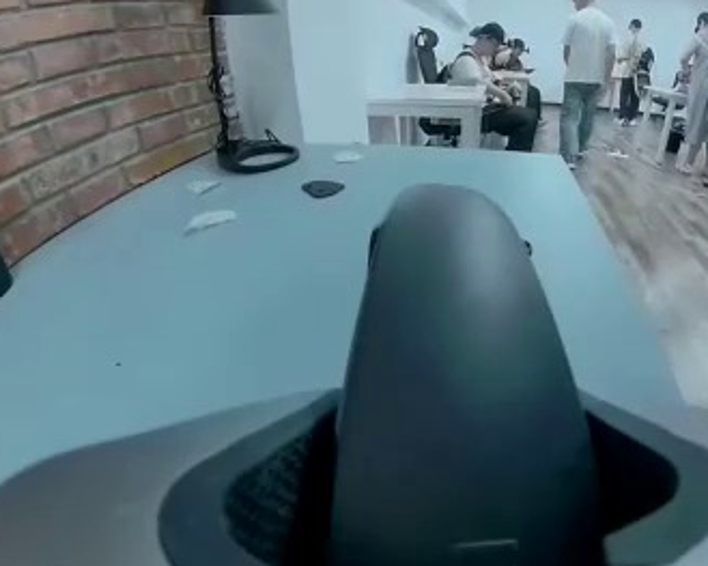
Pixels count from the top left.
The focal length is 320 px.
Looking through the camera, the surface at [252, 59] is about 69.9 centimeters away.
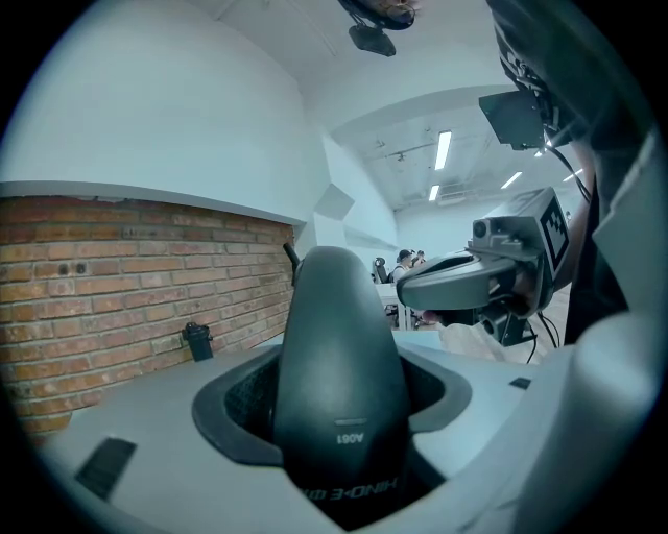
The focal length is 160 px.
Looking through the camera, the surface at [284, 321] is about 88.3 centimeters away.
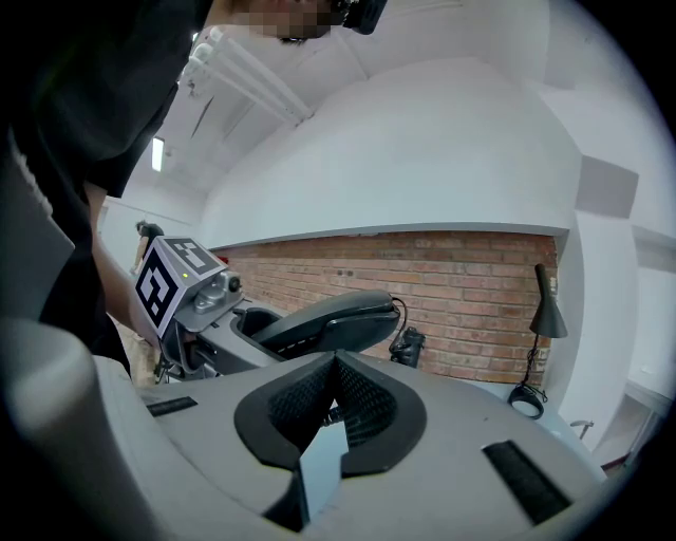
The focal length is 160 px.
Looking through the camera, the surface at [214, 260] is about 16.1 centimeters away.
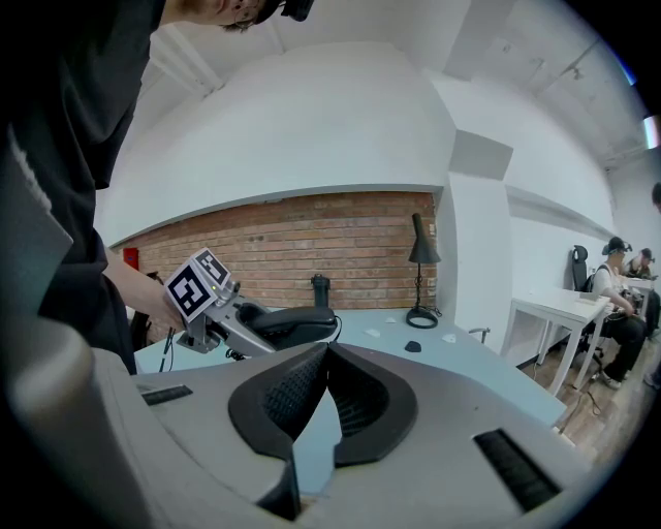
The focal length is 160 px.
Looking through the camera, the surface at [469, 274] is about 60.4 centimeters away.
